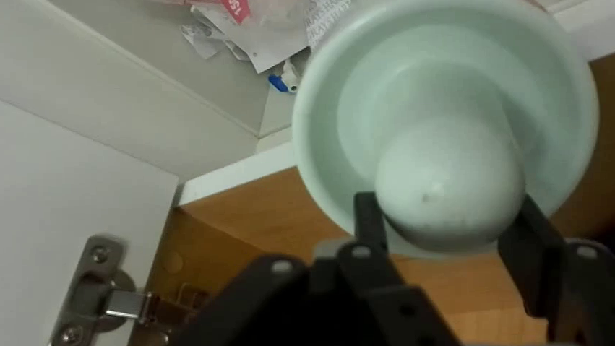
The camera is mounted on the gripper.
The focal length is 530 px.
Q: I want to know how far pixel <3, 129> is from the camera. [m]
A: Approx. 0.304 m
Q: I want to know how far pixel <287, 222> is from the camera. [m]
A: Approx. 0.362 m
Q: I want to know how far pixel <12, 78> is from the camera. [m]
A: Approx. 0.678 m
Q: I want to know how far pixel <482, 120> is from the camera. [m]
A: Approx. 0.145 m
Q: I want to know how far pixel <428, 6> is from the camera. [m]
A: Approx. 0.150 m
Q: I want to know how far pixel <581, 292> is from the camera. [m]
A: Approx. 0.099 m
